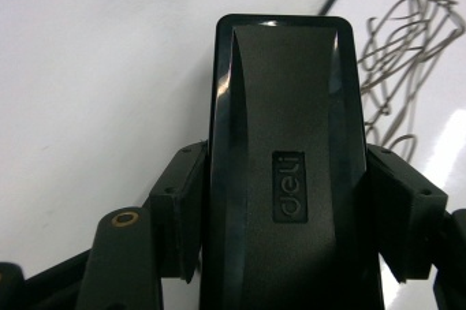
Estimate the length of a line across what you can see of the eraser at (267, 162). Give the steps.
Physical size ≈ 4.1 cm
Edges: (211, 162), (365, 162)
Size in pixels = 365 - 211 = 154 px
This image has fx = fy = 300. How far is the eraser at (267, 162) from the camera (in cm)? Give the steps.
Depth = focal length * physical size / size in pixels = 300 * 4.1 / 154 = 8.0 cm
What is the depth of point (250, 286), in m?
0.069
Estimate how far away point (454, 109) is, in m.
0.128
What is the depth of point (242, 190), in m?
0.076
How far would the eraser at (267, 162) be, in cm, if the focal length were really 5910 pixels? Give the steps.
Depth = focal length * physical size / size in pixels = 5910 * 4.1 / 154 = 157.3 cm
